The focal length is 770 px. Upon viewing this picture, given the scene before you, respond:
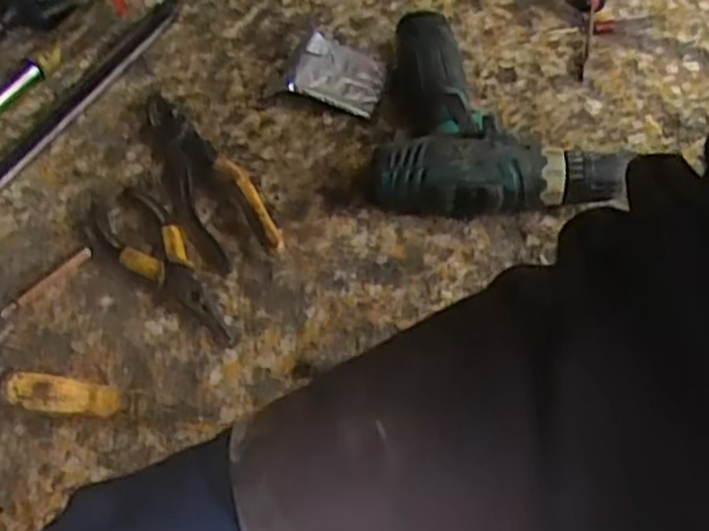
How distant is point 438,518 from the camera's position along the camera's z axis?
0.561 ft

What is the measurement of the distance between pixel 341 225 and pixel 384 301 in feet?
0.255

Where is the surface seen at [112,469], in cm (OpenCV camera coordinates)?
(-15.2, 12.9, 49.0)

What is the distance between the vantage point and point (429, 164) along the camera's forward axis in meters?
0.569

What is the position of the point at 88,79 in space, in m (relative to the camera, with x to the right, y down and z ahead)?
(-0.238, -0.167, 0.703)

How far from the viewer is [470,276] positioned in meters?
0.573

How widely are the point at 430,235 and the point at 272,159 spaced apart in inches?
5.89

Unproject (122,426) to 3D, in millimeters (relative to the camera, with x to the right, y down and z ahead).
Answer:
(-148, 103, 500)

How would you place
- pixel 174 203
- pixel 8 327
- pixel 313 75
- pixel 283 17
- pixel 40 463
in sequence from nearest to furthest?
1. pixel 40 463
2. pixel 8 327
3. pixel 174 203
4. pixel 313 75
5. pixel 283 17

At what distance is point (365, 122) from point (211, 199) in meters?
0.148

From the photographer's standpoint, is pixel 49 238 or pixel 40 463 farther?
pixel 49 238

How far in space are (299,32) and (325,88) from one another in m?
0.108

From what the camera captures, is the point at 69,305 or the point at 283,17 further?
the point at 283,17

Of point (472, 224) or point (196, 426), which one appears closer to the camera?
point (196, 426)

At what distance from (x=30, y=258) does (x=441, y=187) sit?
1.021 feet

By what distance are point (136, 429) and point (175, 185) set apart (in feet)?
0.680

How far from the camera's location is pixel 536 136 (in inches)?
25.88

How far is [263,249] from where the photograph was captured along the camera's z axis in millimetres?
576

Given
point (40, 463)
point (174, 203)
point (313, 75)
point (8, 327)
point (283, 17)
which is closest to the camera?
point (40, 463)

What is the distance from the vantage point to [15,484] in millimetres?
483

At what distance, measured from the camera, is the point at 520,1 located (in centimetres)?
77.5

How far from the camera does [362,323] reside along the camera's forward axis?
0.546 meters

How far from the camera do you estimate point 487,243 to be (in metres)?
0.592
